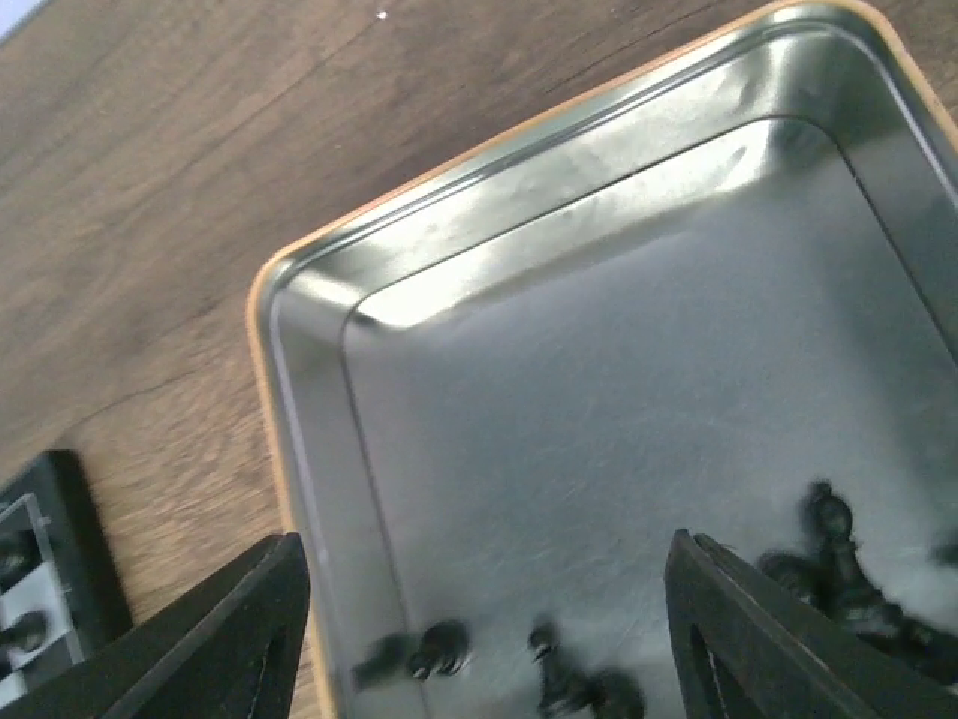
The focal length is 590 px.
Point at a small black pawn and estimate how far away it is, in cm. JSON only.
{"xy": [443, 644], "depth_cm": 18.9}
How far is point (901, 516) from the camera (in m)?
0.157
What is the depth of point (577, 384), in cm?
19.6
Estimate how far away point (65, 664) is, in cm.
23.3
